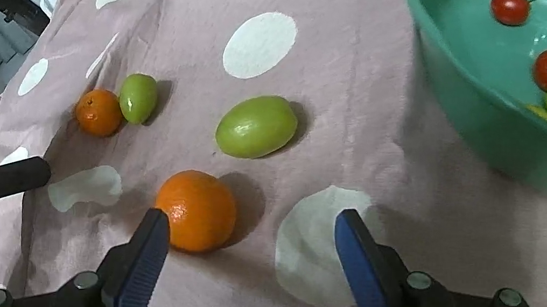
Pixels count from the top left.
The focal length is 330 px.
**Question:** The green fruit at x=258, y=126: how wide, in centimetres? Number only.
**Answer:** 3.5

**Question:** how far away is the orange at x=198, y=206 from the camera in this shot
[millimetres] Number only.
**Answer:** 165

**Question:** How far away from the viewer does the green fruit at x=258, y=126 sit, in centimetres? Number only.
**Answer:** 19.1

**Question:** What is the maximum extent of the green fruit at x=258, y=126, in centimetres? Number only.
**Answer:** 5.0

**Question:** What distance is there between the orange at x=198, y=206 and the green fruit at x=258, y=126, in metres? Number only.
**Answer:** 0.058

